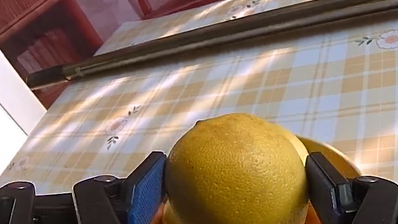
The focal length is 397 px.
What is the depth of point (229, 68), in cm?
45.2
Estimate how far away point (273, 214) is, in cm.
11.3
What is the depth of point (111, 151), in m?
0.42
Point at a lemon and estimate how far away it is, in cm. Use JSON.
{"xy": [238, 188], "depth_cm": 11.3}
